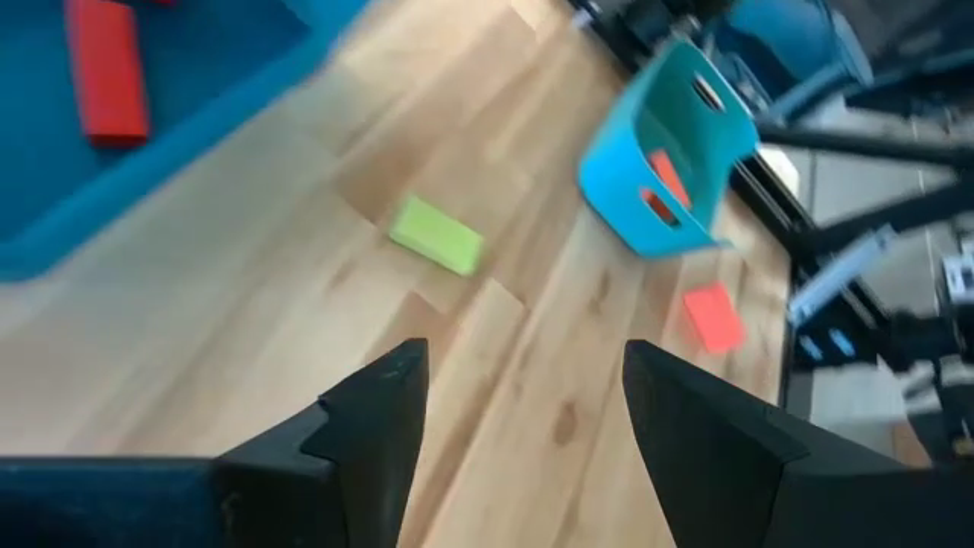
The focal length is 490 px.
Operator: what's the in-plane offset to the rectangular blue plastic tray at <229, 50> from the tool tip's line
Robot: 16.9 centimeters left and 8.4 centimeters up.
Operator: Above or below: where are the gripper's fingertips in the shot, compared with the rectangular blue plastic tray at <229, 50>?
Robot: Below.
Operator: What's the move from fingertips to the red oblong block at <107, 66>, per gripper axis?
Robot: 20.1 centimeters left, 7.2 centimeters up and 16.6 centimeters forward.
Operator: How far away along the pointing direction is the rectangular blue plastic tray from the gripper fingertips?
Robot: 22.8 centimeters.
